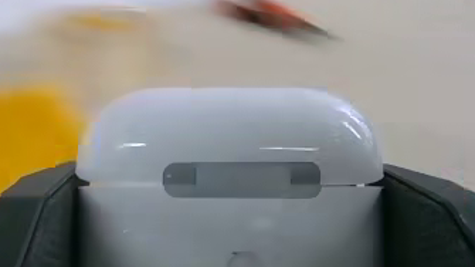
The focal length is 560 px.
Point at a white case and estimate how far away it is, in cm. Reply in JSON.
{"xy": [231, 230], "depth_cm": 8.7}
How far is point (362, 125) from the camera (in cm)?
8.8
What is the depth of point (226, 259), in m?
0.087
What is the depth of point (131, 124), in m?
0.088
